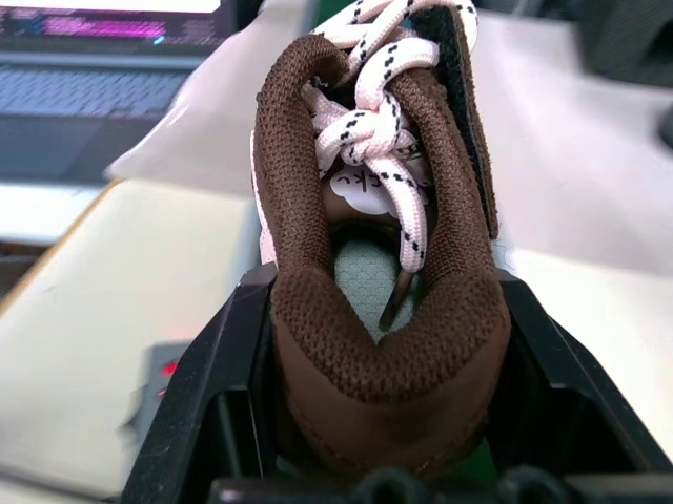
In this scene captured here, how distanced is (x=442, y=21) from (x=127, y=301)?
0.609ft

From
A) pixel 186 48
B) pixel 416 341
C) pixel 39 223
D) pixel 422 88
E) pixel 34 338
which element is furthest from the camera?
pixel 186 48

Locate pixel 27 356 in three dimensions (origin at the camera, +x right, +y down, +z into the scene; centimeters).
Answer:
(-13.8, 4.7, 18.4)

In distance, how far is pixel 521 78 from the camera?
369mm

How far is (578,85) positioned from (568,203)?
0.536 ft

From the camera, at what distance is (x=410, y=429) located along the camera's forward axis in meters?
0.059

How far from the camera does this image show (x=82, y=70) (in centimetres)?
46.4

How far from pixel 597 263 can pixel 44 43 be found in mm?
588

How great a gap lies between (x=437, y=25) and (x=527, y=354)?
0.229ft

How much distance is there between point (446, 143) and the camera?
0.078 meters

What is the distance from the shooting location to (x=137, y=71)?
1.517ft

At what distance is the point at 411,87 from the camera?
0.271ft

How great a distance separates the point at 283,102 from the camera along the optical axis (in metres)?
0.077

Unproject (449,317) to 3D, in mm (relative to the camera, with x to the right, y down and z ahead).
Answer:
(16, 10, 61)

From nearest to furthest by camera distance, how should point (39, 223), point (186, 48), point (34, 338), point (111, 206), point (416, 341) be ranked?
point (416, 341), point (34, 338), point (111, 206), point (39, 223), point (186, 48)

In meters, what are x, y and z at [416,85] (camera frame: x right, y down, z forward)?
(0.016, -0.033, 0.082)

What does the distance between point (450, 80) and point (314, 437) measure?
0.074 meters

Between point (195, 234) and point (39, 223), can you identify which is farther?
point (39, 223)

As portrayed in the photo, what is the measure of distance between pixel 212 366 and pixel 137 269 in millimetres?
178

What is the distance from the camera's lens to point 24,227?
1.049 ft

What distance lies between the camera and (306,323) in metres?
0.061

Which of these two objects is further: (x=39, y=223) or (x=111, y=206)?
(x=39, y=223)

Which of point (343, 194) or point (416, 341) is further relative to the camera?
point (343, 194)
